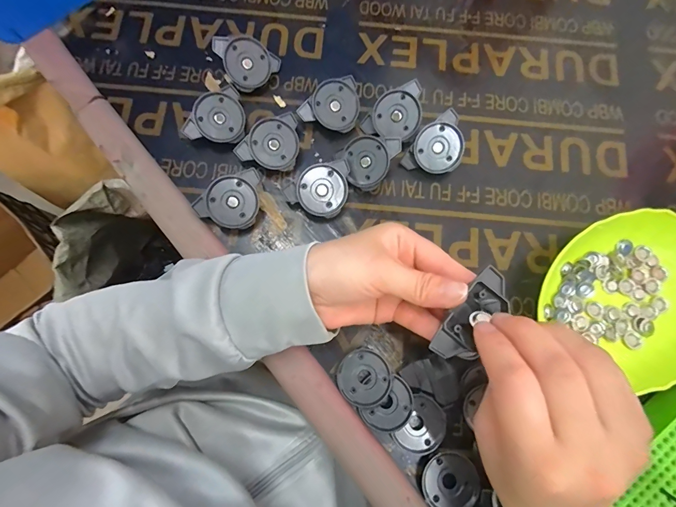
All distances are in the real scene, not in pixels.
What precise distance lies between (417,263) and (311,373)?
122 mm

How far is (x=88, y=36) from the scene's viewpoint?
1.126 feet

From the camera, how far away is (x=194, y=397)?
1.072ft

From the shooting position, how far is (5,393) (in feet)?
0.70

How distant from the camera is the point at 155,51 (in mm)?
339

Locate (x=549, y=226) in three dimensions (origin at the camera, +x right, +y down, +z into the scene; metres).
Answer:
(0.190, -0.024, 0.310)

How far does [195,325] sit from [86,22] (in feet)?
1.11

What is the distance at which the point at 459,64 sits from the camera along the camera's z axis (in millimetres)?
346

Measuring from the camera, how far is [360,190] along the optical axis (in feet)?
1.02

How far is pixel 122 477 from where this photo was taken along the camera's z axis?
0.19 meters

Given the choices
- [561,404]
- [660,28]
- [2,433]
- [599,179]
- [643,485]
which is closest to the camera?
[561,404]

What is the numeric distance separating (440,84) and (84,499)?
0.41m

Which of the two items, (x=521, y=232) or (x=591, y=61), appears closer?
(x=521, y=232)

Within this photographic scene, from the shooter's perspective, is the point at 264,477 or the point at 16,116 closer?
the point at 264,477

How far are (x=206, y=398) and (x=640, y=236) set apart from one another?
413mm

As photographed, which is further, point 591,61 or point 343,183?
point 591,61

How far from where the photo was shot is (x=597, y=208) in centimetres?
31.5

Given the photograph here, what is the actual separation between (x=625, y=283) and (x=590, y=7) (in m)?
0.29

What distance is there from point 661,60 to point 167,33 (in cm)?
49.7

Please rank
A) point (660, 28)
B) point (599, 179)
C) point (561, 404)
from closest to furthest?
point (561, 404) → point (599, 179) → point (660, 28)

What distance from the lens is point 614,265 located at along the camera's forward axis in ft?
0.97

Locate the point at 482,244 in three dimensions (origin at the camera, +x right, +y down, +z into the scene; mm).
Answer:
(128, -7, 304)

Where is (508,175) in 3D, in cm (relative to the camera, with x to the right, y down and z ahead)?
(15.8, -7.3, 32.0)
